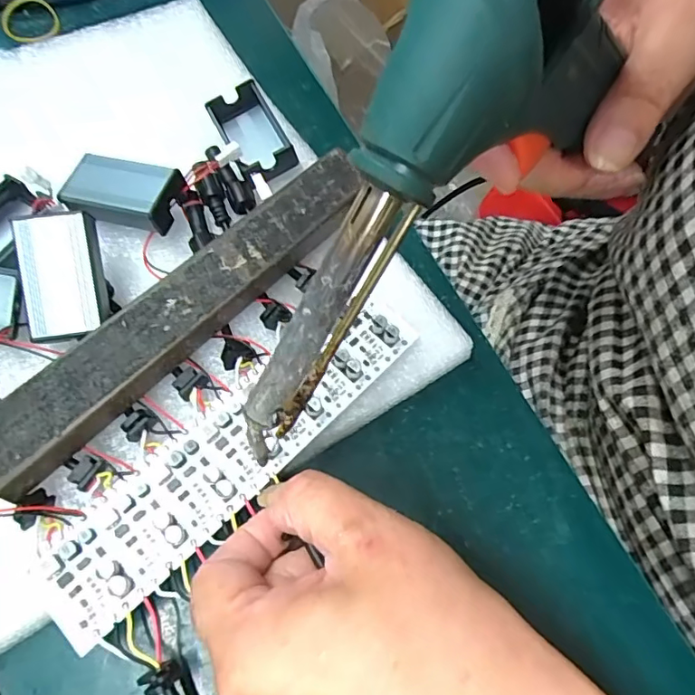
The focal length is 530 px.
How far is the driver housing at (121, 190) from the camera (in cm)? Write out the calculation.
Opposite edges: (58, 191), (173, 219)
Real size ≈ 5.4 cm
Size in pixels = sqrt((173 - 58)^2 + (219 - 191)^2) = 118 px
Depth = focal length * real size / size in pixels = 530 * 5.4 / 118 = 24.3 cm
